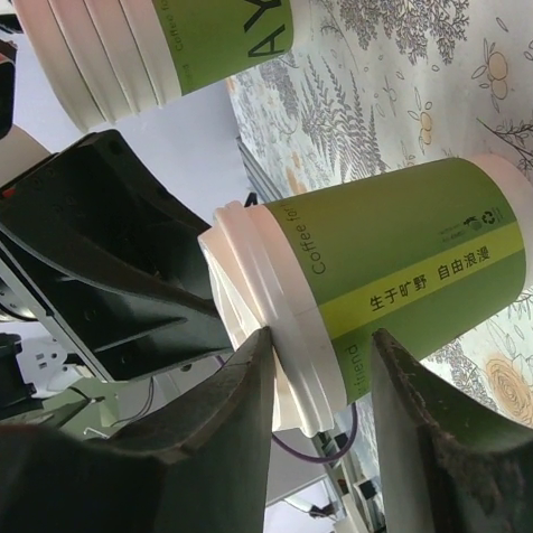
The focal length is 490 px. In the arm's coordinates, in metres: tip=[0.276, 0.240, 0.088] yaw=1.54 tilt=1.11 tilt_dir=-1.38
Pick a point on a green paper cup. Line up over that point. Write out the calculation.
Green paper cup: at (405, 251)
Going straight down, the gripper lands at: (336, 329)
Gap right in the picture ≈ -0.012 m, after correcting for the viewing angle (in raw pixels, the point is right of the landing spot)
Gap up in the picture ≈ 0.005 m
Picture right, in the arm's axes = (cos(yaw), sin(yaw)) = (cos(1.54), sin(1.54)) = (0.031, 1.000)
Picture up, in the arm's axes = (-sin(yaw), cos(yaw)) = (-1.000, 0.031)
Move = gap right × picture right + gap up × picture up = -0.012 × (0.031, 1.000) + 0.005 × (-1.000, 0.031) = (-0.005, -0.012) m
New position = tip + move = (0.276, 0.240) + (-0.005, -0.012) = (0.271, 0.228) m
Length of the move = √((-0.005)² + (-0.012)²) = 0.013 m
Lined up before the move (within 0.02 m)? 0.013 < 0.02, so yes
